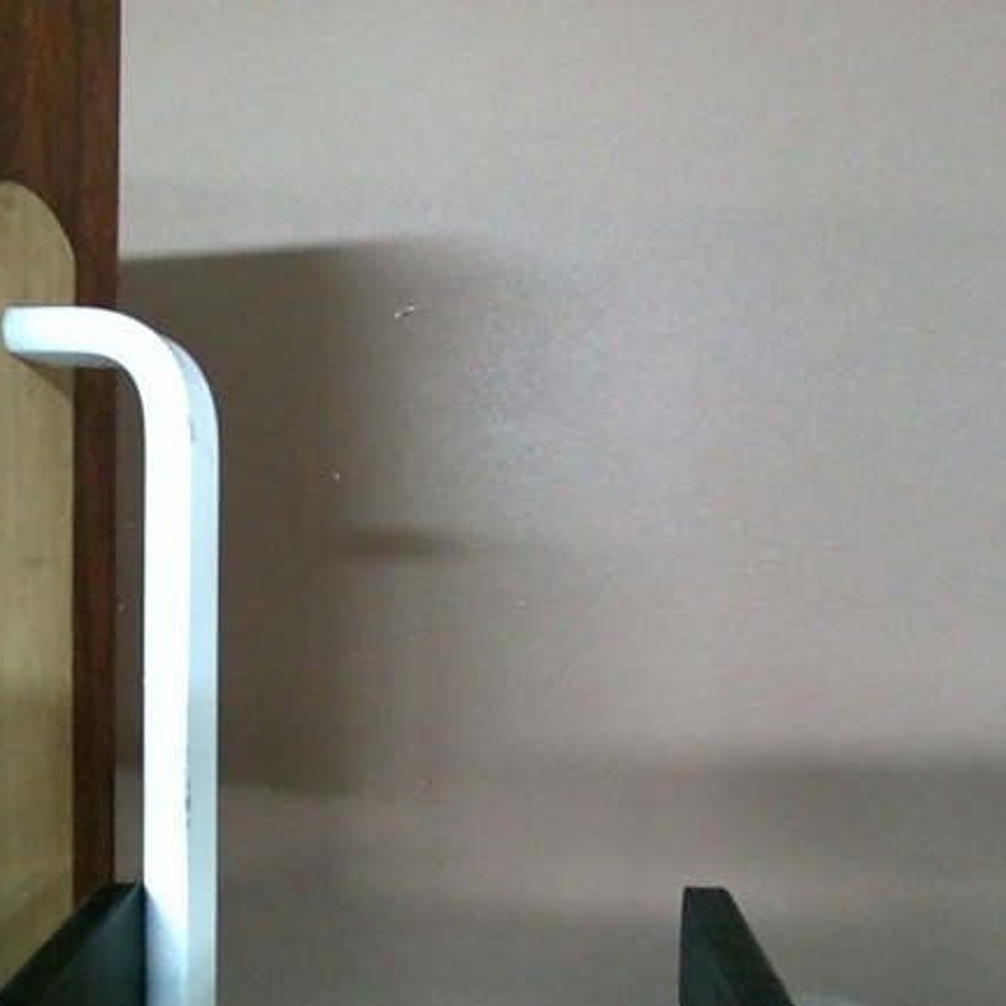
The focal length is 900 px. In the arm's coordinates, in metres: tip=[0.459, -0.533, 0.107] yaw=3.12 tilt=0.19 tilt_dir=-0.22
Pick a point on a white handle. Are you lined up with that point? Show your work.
White handle: pixel (54, 335)
Where the gripper would land: (512, 748)
Offset right in the image ~ -0.053 m
Offset up in the image ~ 0.102 m
Image right, in the arm's axes = (cos(yaw), sin(yaw)) = (cos(3.12), sin(3.12)) = (-1.000, 0.022)
Image up, in the arm's axes = (-sin(yaw), cos(yaw)) = (-0.022, -1.000)
Move = offset right * image right + offset up * image up = -0.053 * (-1.000, 0.022) + 0.102 * (-0.022, -1.000) = (0.051, -0.103) m
Target = tip + move = (0.459, -0.533) + (0.051, -0.103) = (0.510, -0.636) m
Length of the move = sqrt(0.051**2 + (-0.103)**2) = 0.115 m
Lined up (within 0.02 m)? 0.115 >= 0.02, so no
